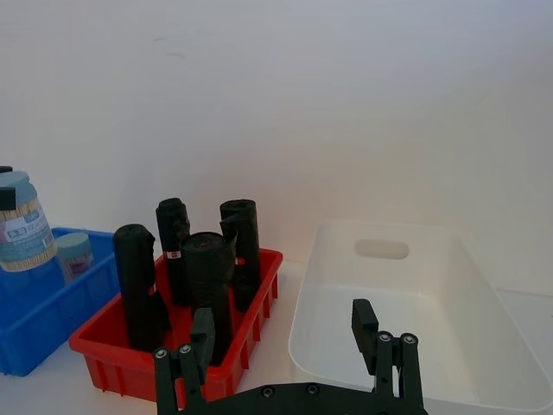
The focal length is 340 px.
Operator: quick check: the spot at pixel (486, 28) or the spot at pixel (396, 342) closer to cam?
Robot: the spot at pixel (396, 342)
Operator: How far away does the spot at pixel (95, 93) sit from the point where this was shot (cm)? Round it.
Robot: 61 cm
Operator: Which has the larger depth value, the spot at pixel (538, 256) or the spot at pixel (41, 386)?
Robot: the spot at pixel (538, 256)
